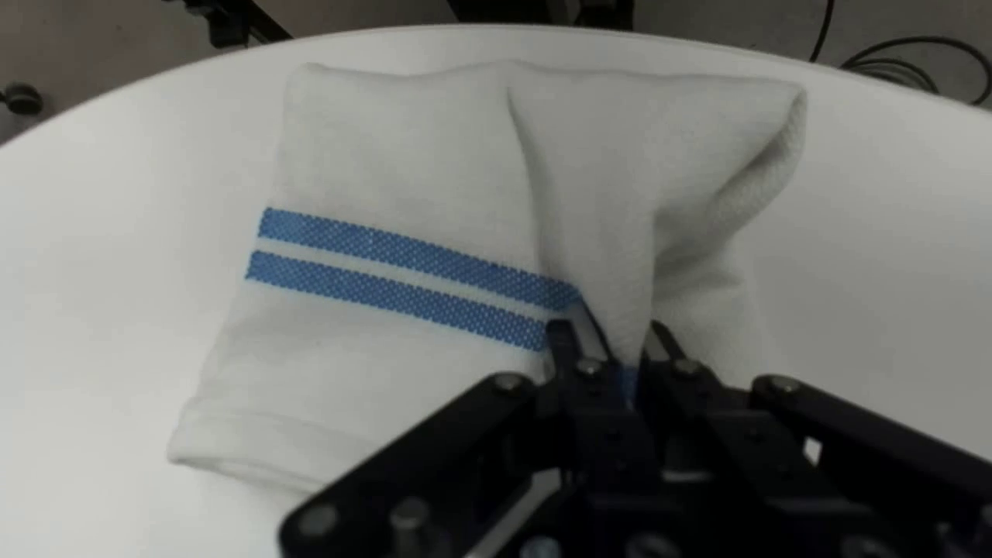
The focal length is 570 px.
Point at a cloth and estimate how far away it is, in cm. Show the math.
Pixel: (418, 147)
Edges: (247, 266), (742, 299)
Span in pixels = sqrt((742 - 247)**2 + (299 - 266)**2) = 496 px
Real span ~ 15.7 cm
Distance from the camera = focal length * real span / span in pixels = 570 * 15.7 / 496 = 18.0 cm
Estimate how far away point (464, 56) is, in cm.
20.2
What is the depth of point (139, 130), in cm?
24.4
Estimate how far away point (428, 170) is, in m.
0.178
